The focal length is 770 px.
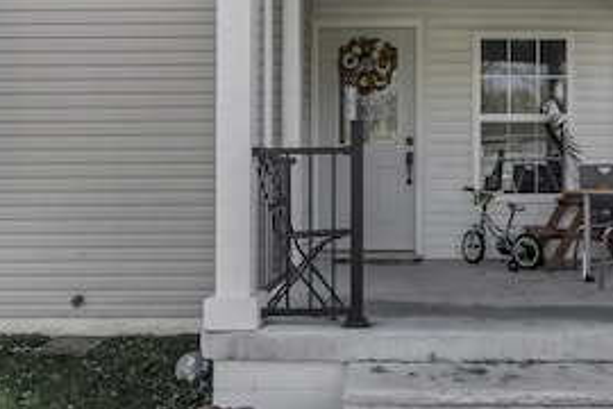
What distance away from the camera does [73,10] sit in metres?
5.73

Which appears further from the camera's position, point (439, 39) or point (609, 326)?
point (439, 39)

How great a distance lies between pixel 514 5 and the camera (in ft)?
21.2

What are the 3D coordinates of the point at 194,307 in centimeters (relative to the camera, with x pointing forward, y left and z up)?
(588, 80, -73)

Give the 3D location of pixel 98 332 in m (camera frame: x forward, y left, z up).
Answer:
(5.97, 1.49, -0.90)

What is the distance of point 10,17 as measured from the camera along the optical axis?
5750mm

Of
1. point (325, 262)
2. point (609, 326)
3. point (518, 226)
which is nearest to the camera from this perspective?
point (609, 326)

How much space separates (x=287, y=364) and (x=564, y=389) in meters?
1.23

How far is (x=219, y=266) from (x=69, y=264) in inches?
102

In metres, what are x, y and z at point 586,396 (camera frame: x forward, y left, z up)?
(3.26, -1.17, -0.79)

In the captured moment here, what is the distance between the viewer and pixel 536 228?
6056 mm

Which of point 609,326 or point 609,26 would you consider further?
point 609,26

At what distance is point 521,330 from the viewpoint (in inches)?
146

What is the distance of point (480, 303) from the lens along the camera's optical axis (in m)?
4.47

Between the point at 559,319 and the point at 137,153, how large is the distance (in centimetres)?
330

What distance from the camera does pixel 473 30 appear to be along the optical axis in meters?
6.50

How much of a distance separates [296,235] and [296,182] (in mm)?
1870

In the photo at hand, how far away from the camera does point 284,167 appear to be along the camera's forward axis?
14.6 feet

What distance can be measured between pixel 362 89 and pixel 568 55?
1.83 meters

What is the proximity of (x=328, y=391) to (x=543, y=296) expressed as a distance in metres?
1.64

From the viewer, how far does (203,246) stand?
5.85 metres

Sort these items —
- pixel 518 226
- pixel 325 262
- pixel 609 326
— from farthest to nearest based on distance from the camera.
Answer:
pixel 518 226
pixel 325 262
pixel 609 326

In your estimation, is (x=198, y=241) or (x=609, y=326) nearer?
(x=609, y=326)
